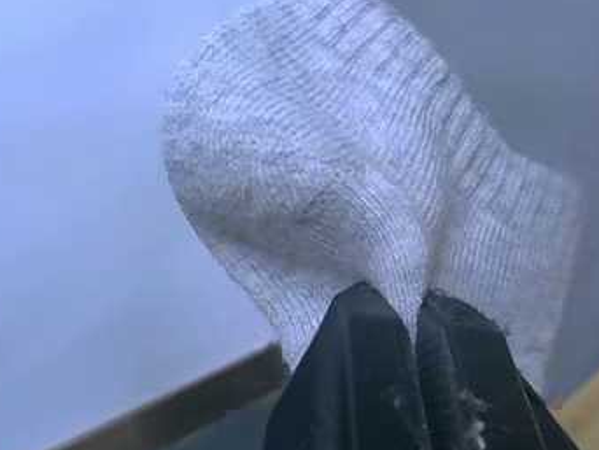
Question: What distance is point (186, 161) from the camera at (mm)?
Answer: ~110 mm

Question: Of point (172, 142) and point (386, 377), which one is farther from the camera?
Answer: point (172, 142)

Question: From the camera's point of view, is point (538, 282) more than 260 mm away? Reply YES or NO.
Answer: NO

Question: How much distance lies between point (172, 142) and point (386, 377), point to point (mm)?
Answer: ~58 mm

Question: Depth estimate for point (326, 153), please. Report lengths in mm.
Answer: ~104 mm

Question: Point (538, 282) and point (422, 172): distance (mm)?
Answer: ~33 mm

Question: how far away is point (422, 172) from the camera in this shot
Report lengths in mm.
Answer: ~108 mm

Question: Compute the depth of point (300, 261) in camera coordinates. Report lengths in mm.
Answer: ~108 mm

